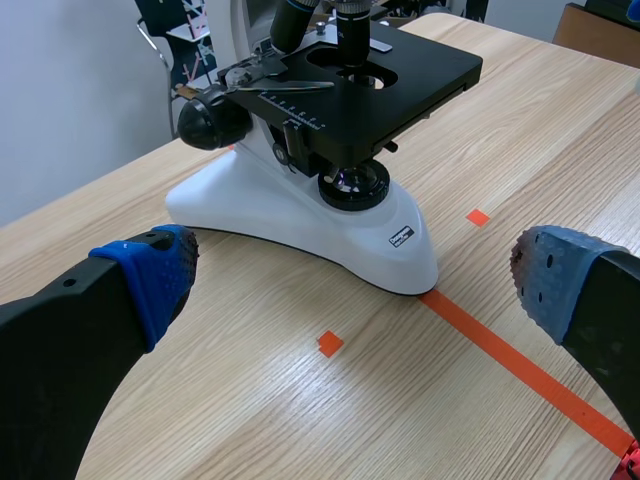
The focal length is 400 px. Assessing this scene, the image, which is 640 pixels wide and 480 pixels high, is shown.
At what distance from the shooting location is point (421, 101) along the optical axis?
245 millimetres

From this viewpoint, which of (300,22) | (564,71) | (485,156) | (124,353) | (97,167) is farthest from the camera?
(97,167)

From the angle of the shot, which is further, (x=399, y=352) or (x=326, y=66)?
(x=399, y=352)

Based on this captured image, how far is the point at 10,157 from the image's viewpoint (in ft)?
3.874

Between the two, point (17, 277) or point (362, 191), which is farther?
point (17, 277)

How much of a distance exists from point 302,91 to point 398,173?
24.3cm

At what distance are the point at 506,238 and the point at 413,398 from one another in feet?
0.646

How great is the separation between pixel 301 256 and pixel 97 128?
123.3 centimetres

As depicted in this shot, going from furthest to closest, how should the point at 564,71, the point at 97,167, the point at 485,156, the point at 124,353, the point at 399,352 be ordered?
the point at 97,167, the point at 564,71, the point at 485,156, the point at 399,352, the point at 124,353

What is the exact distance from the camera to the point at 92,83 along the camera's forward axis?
4.054 feet

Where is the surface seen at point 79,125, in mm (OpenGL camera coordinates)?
(-793, 396, -1266)

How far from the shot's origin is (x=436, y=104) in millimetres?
257

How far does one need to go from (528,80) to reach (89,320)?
0.679 meters

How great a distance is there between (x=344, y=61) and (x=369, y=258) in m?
0.155

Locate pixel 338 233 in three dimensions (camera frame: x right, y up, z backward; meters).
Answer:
(0.013, 0.012, -0.345)

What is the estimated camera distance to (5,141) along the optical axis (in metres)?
1.155

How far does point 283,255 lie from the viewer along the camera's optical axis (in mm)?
408

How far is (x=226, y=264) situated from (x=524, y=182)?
34.7 centimetres

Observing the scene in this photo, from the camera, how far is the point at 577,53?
0.627 meters

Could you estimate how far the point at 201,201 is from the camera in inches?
15.91

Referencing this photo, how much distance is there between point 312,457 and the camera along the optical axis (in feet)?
0.936

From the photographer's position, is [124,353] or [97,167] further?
[97,167]

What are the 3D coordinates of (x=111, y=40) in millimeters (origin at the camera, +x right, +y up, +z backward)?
(-664, 648, -1218)
